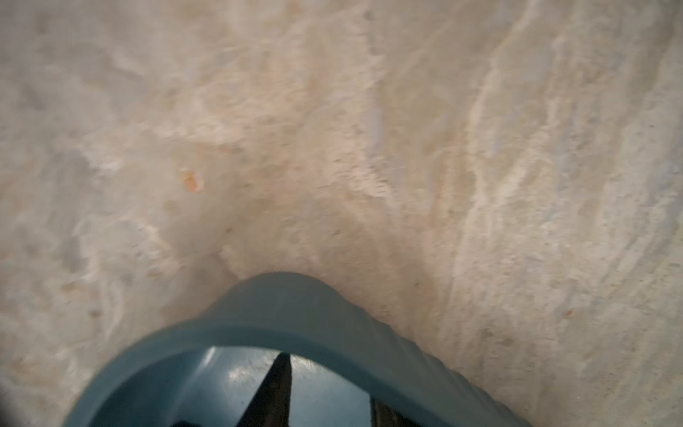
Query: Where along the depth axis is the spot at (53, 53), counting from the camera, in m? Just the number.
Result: 0.102
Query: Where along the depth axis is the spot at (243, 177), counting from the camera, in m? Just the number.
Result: 0.112
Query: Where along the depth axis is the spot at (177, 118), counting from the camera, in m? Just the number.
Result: 0.107
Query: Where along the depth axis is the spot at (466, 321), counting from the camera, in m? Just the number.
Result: 0.126
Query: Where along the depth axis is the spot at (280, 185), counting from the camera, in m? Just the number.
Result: 0.113
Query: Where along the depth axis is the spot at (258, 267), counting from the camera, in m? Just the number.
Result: 0.121
